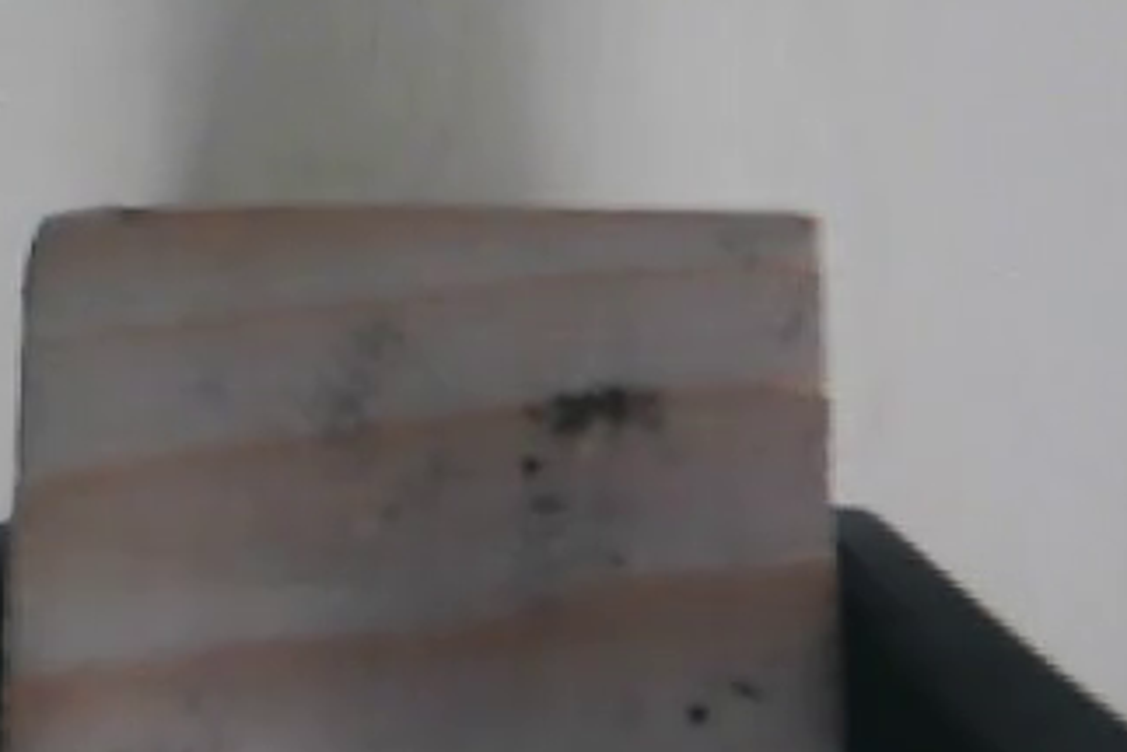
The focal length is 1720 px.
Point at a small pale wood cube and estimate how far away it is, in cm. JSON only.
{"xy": [425, 617], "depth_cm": 9.9}
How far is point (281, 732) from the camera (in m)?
0.088
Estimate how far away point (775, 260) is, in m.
0.105
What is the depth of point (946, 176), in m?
0.351
